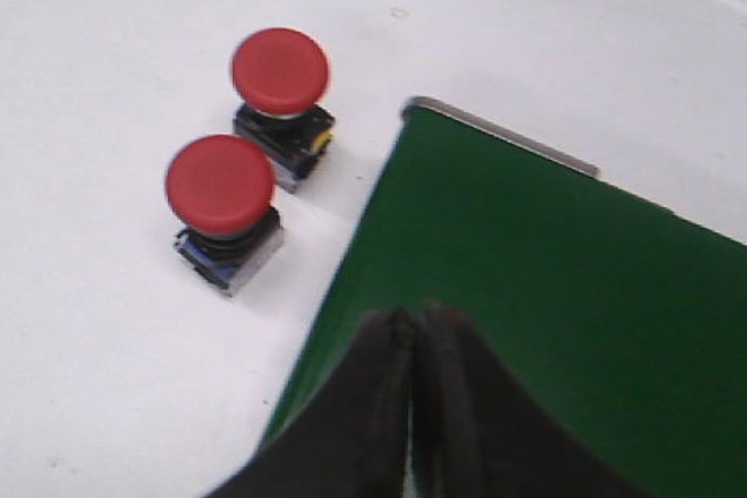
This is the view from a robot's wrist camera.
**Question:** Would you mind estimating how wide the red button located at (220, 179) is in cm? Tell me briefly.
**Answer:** The red button located at (220, 179): about 3.7 centimetres.

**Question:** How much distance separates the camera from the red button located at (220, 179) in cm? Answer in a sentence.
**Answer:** The camera is 27.7 centimetres from the red button located at (220, 179).

